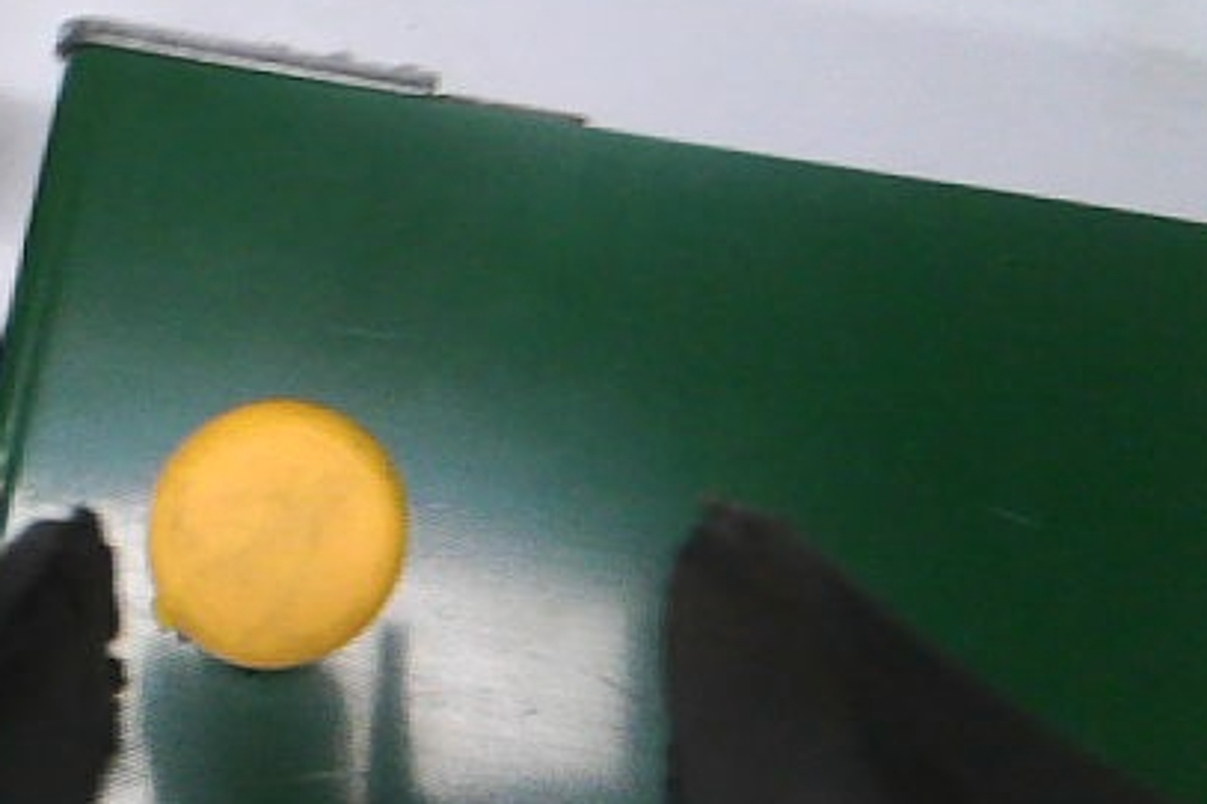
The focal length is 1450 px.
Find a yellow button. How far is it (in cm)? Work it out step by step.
Position in the image: (280, 511)
Endpoints: (152, 535), (404, 535)
Span in the image = 404 - 152 = 252 px
Physical span ≈ 3.7 cm
Distance = focal length · physical span / span in the image = 1450 · 3.7 / 252 = 21.3 cm
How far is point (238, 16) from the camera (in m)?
0.384
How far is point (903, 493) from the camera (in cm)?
29.5
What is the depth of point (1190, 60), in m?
0.401
